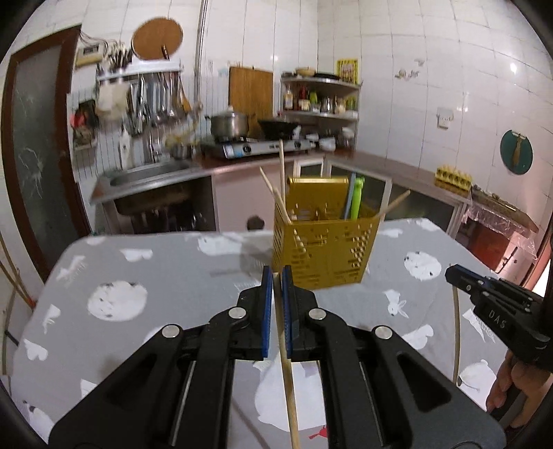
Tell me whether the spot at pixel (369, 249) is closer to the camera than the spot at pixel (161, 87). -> Yes.
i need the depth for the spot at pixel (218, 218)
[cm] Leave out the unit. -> 117
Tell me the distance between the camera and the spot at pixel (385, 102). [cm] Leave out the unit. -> 152
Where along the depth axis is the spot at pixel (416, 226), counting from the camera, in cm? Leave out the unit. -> 55
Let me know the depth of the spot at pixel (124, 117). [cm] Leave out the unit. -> 99
